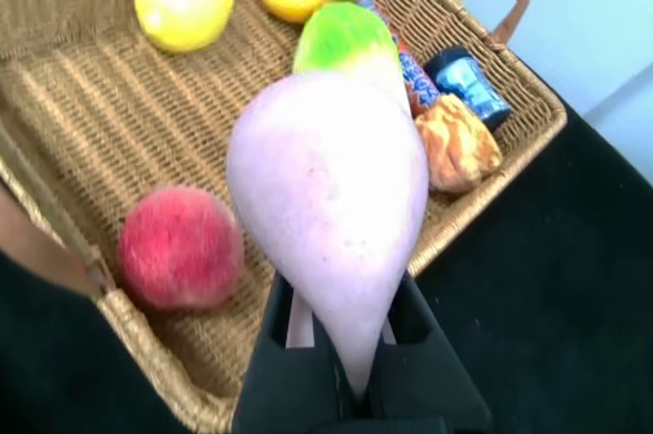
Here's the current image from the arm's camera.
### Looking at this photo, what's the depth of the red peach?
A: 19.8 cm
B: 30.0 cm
A: 19.8 cm

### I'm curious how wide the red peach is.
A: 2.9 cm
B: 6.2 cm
B: 6.2 cm

